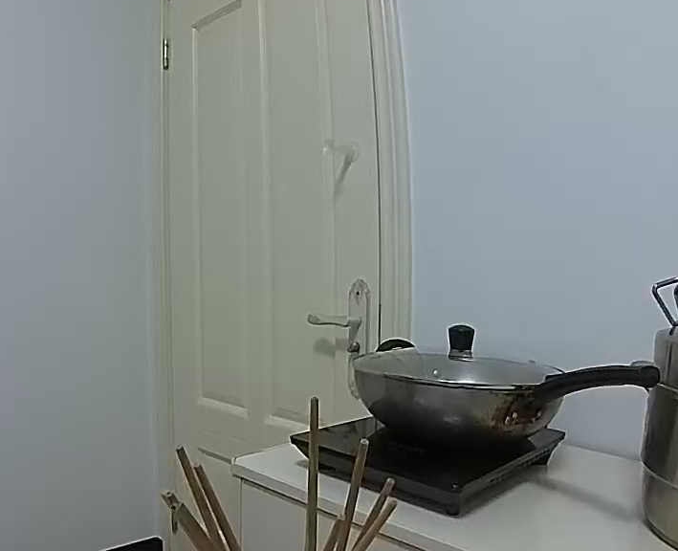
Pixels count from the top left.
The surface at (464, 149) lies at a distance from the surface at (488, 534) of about 74.7 cm.
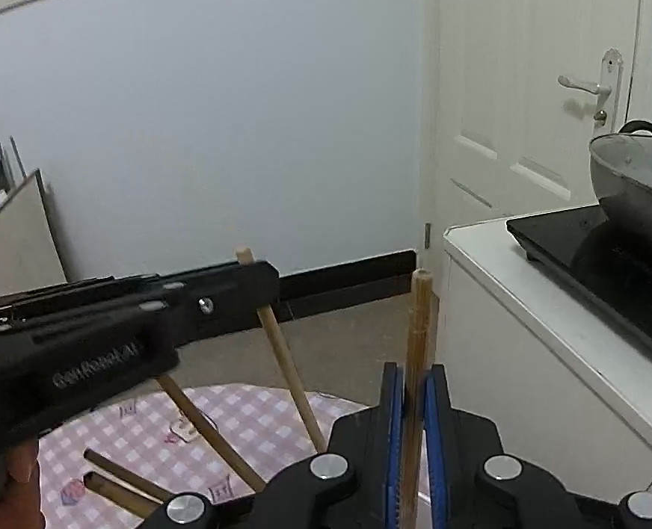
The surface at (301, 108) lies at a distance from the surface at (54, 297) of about 146.7 cm.
